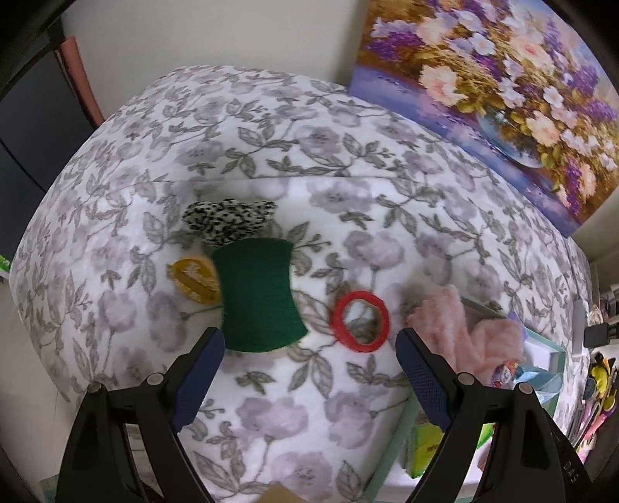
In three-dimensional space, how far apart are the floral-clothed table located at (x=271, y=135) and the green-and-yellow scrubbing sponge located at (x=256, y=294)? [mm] 241 mm.
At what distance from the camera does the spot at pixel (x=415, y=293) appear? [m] 0.234 m.
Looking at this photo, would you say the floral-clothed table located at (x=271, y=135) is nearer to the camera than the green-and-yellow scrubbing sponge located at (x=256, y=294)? No.
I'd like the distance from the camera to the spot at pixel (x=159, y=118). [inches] 12.4 in.
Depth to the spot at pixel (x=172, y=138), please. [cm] 29.5 cm.
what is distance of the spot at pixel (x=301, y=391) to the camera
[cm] 19.5 cm.
